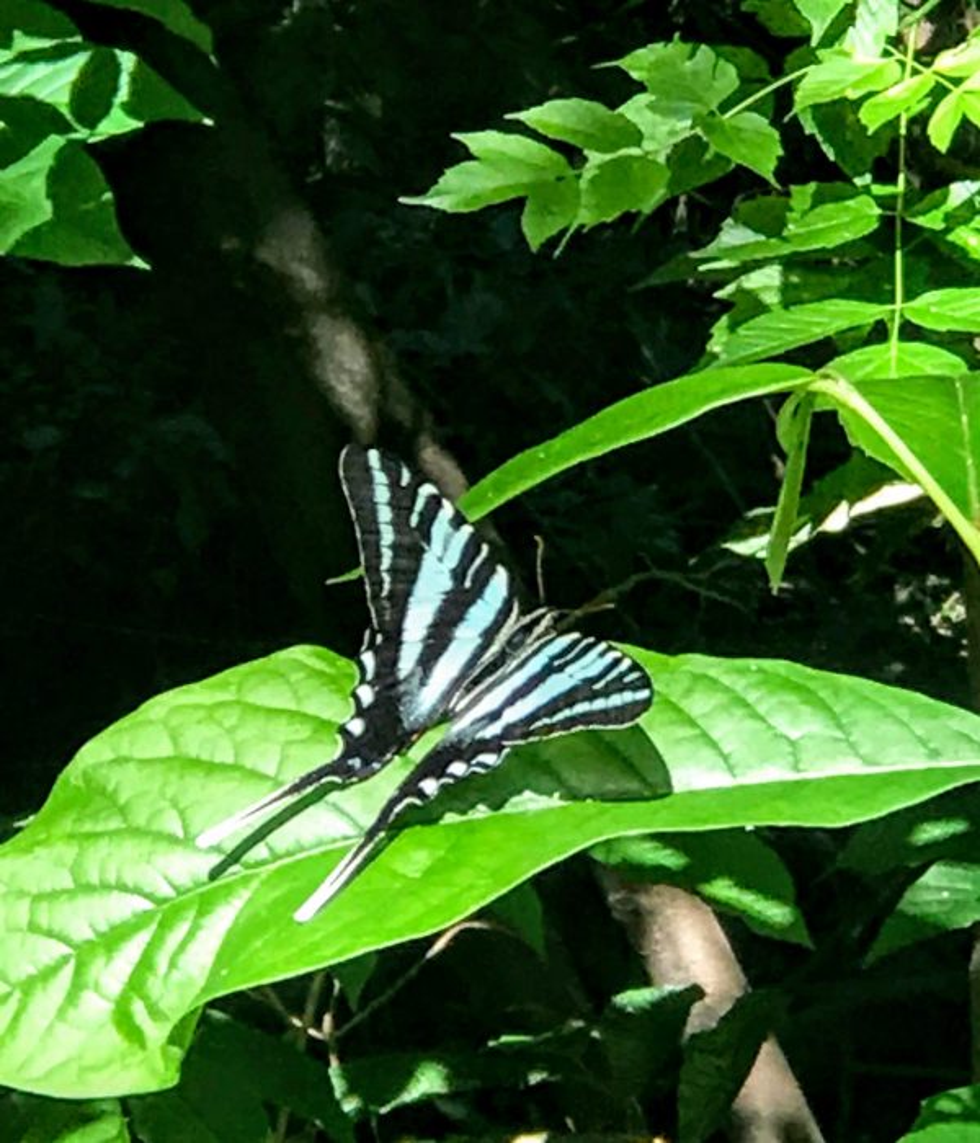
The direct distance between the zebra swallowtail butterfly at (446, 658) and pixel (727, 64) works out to 13.9 centimeters.
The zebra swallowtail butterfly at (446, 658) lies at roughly 36.0 centimeters from the camera.
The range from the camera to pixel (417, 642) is 36.2 centimeters.
